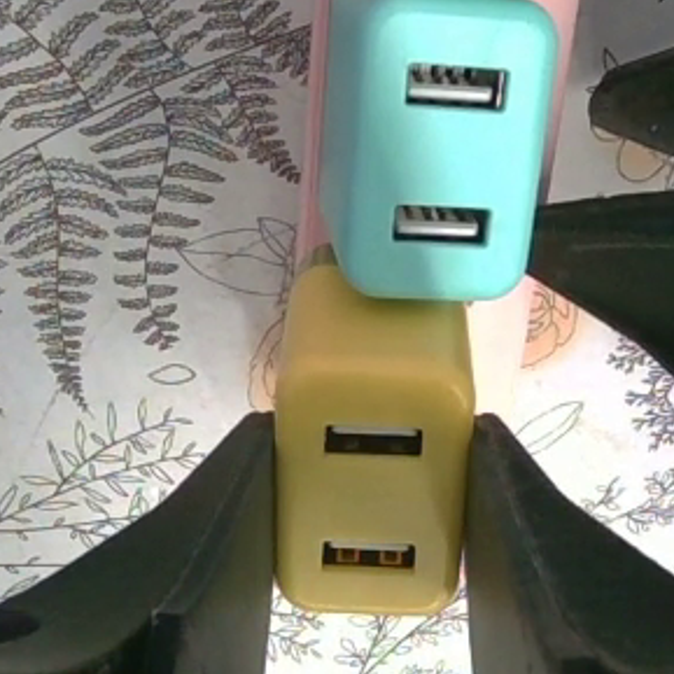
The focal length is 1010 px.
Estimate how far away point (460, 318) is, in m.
0.138
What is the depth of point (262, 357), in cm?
21.4
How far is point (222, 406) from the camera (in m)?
0.217
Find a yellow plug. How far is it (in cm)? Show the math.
Location: (376, 518)
Endpoints: (363, 615), (380, 303)
Size in the image = √((380 − 363)² + (615 − 303)²) = 312 px
True size ≈ 4.3 cm
Depth = focal length × true size / size in the image = 1010 × 4.3 / 312 = 13.9 cm
